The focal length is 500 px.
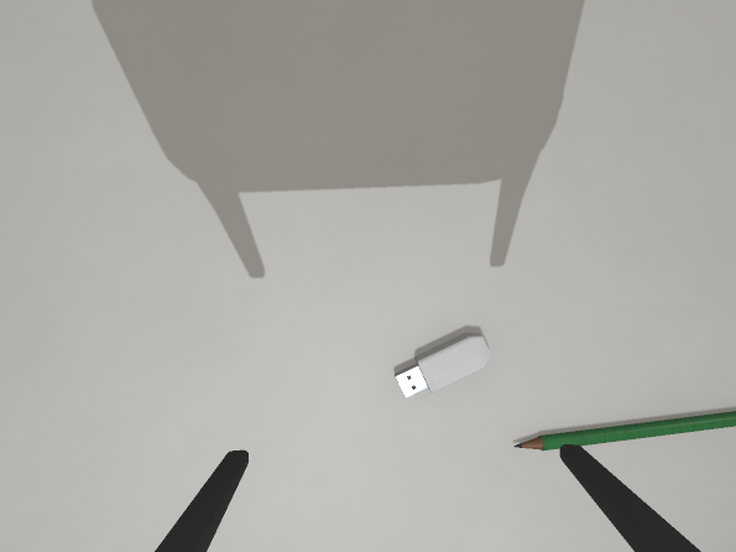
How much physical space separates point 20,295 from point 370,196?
0.16 m

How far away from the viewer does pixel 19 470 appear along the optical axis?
0.23 metres

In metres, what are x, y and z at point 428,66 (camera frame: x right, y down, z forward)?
(0.028, -0.096, 0.226)

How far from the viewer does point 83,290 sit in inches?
8.82

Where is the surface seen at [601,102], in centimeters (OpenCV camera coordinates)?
(11.1, -8.3, 23.3)

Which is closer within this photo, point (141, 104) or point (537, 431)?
point (141, 104)

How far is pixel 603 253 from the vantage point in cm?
24.0

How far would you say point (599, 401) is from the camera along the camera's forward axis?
247 mm

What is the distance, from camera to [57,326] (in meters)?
0.23

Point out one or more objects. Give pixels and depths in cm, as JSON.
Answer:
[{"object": "pen", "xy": [650, 428], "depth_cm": 24.3}, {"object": "USB stick", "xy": [444, 364], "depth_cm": 22.9}]

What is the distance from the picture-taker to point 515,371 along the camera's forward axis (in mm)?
243

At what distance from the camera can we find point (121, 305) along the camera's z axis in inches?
8.89

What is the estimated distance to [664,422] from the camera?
0.805ft

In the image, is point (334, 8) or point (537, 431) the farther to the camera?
point (537, 431)

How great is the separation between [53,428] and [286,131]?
0.563 ft

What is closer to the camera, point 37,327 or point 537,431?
point 37,327

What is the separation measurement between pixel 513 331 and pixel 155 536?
196 mm

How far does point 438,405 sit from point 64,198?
0.20 m
